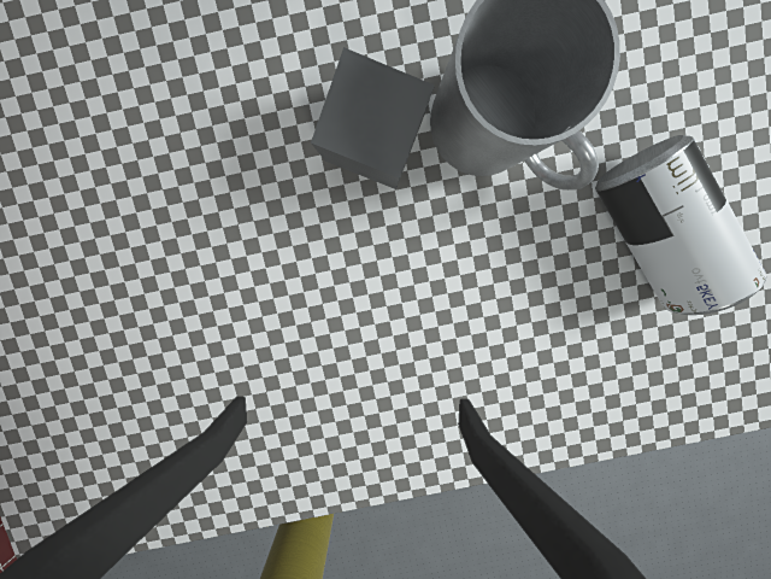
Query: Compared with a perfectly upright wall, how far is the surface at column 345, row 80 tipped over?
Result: 90°
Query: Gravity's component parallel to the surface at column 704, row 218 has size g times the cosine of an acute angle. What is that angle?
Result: 86°
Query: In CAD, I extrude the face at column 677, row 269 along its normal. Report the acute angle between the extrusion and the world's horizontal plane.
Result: 38°
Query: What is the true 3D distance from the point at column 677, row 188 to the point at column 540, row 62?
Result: 12.8 centimeters
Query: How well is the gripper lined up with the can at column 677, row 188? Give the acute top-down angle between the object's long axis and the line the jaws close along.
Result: 55°
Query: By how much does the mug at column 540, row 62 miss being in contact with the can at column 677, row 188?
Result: 3.0 centimeters
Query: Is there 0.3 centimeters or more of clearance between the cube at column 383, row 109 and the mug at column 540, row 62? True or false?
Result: True
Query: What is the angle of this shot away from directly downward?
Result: 8°
